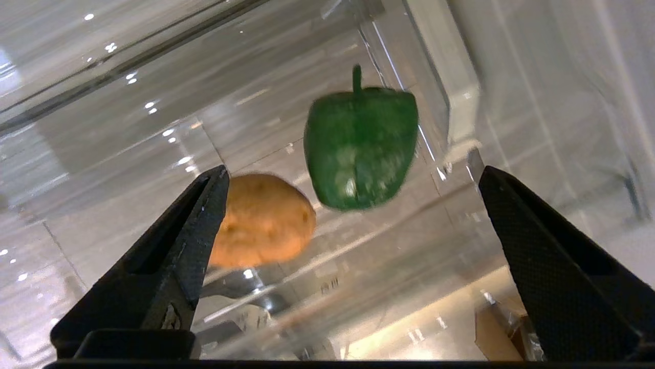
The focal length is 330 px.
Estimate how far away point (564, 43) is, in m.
0.146
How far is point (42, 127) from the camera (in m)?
0.289
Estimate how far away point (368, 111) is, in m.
0.189
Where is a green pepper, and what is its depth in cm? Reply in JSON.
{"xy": [362, 121], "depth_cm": 18.8}
